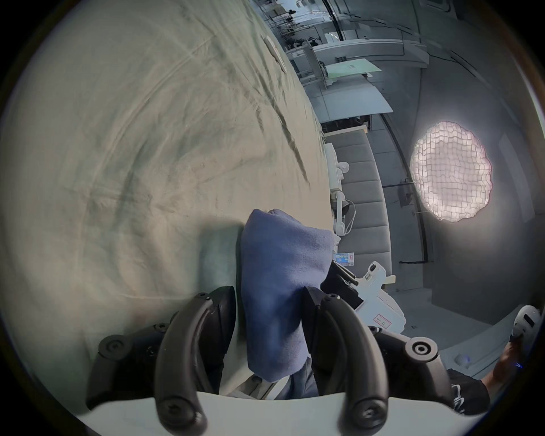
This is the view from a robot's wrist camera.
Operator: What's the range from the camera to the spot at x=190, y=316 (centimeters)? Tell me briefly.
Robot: About 6.5 cm from the camera.
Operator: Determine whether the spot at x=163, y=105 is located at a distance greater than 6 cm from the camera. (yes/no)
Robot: Yes
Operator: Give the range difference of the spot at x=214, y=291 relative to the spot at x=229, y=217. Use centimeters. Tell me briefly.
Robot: Roughly -3.5 cm.
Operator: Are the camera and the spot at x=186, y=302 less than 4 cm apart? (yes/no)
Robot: No
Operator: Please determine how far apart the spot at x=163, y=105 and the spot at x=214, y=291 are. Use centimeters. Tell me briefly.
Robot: 13.2 cm
